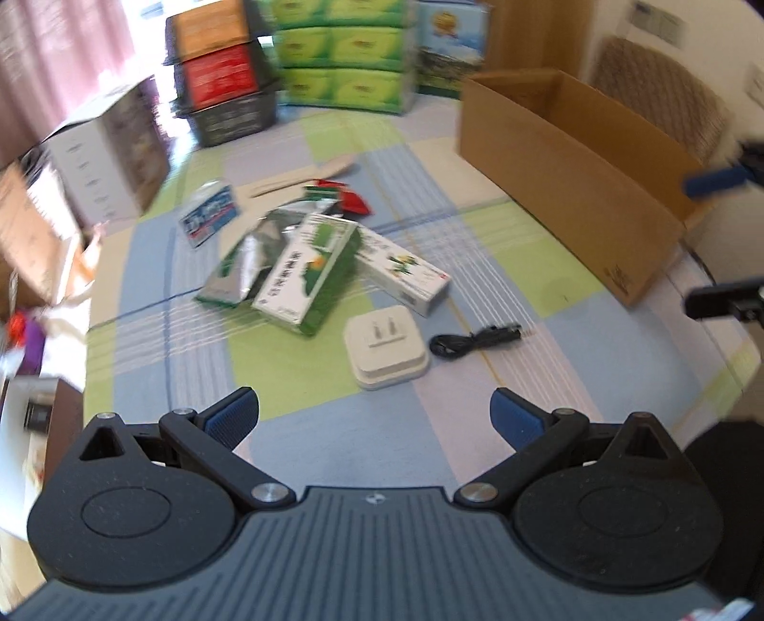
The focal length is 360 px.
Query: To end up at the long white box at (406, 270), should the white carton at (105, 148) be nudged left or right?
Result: Right.
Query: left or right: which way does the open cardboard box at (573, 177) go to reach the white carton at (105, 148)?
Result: Left.
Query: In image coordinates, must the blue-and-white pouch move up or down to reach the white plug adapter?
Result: Down.
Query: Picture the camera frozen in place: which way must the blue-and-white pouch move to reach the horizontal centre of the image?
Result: Right.
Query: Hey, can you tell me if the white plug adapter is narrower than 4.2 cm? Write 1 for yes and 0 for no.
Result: 0
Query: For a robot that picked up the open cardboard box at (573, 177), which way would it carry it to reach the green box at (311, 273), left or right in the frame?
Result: Left.
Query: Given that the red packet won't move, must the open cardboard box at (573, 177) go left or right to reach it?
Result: Left.
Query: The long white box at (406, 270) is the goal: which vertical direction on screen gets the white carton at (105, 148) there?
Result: Down.
